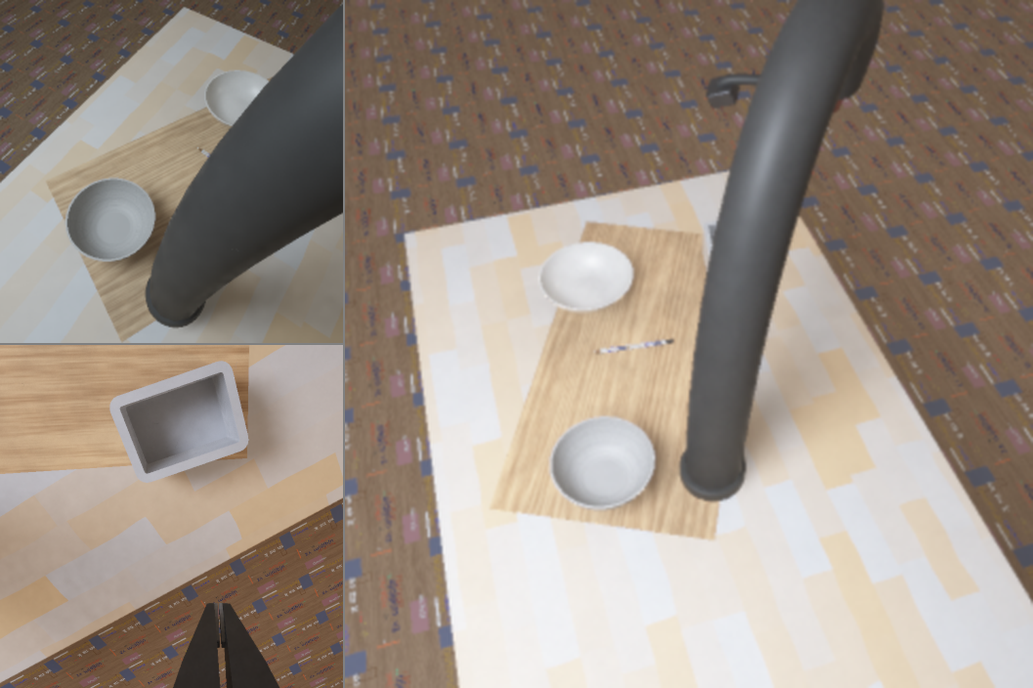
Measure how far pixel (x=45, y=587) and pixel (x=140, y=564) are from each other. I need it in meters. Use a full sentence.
Measured in 3D, the distance from pixel (x=45, y=587) to pixel (x=140, y=564) is 0.113m.
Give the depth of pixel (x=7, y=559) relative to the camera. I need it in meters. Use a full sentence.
The distance between the lens and pixel (x=7, y=559) is 0.359m.
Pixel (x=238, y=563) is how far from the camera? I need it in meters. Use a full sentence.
Pixel (x=238, y=563) sits 1.077m from the camera.
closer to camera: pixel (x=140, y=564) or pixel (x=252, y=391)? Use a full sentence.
In the comparison between pixel (x=140, y=564) and pixel (x=252, y=391), the closer to the camera is pixel (x=252, y=391).
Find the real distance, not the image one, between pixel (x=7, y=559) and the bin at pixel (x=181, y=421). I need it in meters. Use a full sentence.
The segment joining pixel (x=7, y=559) and the bin at pixel (x=181, y=421) has a length of 0.241m.
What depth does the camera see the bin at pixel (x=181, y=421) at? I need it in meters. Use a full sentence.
The image puts the bin at pixel (x=181, y=421) at a depth of 0.315m.
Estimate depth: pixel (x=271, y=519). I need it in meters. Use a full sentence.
As far as I can tell, pixel (x=271, y=519) is 0.356m from the camera.
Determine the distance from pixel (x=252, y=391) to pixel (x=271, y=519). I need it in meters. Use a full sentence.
The straight-line distance between pixel (x=252, y=391) and pixel (x=271, y=519) is 0.140m.
